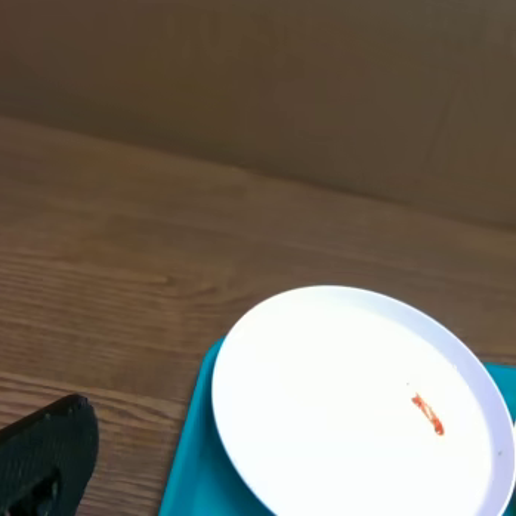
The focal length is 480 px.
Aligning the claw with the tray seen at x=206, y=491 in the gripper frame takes 62 mm to the left and 144 mm down.
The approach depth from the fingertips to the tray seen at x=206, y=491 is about 93 mm.
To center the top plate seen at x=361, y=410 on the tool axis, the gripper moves 21 mm to the right and 150 mm down.
